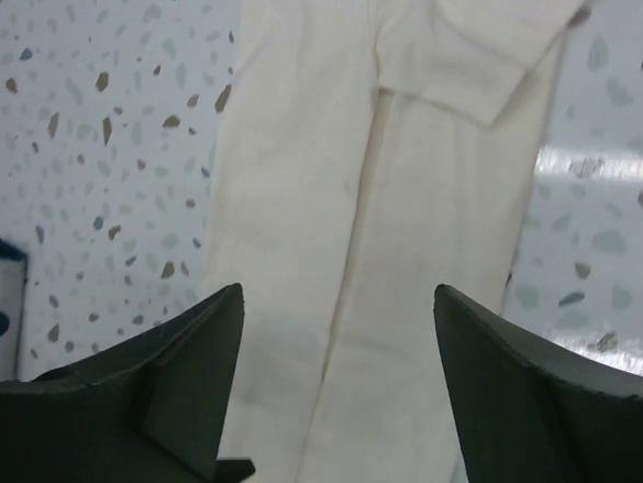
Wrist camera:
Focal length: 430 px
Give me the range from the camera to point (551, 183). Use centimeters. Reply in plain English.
The range from the camera to point (551, 183) is 26.9cm.
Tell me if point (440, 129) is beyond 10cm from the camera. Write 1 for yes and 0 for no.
1
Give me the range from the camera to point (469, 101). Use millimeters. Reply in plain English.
In this image, the depth of point (469, 101) is roughly 282mm.
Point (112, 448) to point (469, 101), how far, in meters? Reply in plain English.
The distance from point (112, 448) to point (469, 101) is 0.280m.
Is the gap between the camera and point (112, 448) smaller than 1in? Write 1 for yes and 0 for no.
0
